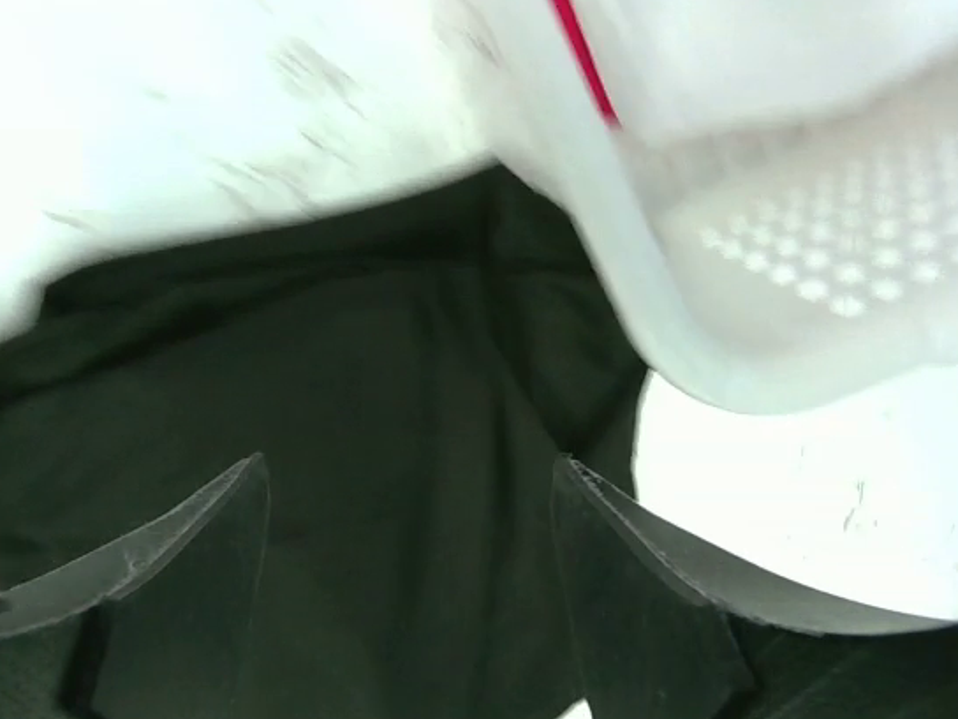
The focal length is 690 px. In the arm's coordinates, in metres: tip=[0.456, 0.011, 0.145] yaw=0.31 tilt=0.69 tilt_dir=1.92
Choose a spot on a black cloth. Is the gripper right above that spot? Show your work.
Black cloth: at (411, 353)
Going straight down, the gripper lands at: (418, 396)
Offset right in the image ≈ -0.003 m
Offset up in the image ≈ 0.015 m
Image right, in the arm's axes = (cos(yaw), sin(yaw)) = (cos(0.31), sin(0.31)) = (0.952, 0.305)
Image up, in the arm's axes = (-sin(yaw), cos(yaw)) = (-0.305, 0.952)
Move = offset right × image right + offset up × image up = -0.003 × (0.952, 0.305) + 0.015 × (-0.305, 0.952) = (-0.007, 0.013) m
New position = tip + move = (0.456, 0.011) + (-0.007, 0.013) = (0.449, 0.024) m
Length of the move = √((-0.007)² + 0.013²) = 0.015 m
Lined up (within 0.02 m)? 0.015 < 0.02, so yes
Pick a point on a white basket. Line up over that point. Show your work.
White basket: at (795, 265)
Going straight down, the gripper lands at: (418, 396)
Offset right in the image ≈ 0.105 m
Offset up in the image ≈ 0.044 m
Image right, in the arm's axes = (cos(yaw), sin(yaw)) = (cos(0.31), sin(0.31)) = (0.952, 0.305)
Image up, in the arm's axes = (-sin(yaw), cos(yaw)) = (-0.305, 0.952)
Move = offset right × image right + offset up × image up = 0.105 × (0.952, 0.305) + 0.044 × (-0.305, 0.952) = (0.087, 0.074) m
New position = tip + move = (0.456, 0.011) + (0.087, 0.074) = (0.543, 0.085) m
Length of the move = √(0.087² + 0.074²) = 0.114 m
Lined up already (within 0.02 m)? 0.114 ≥ 0.02, so no
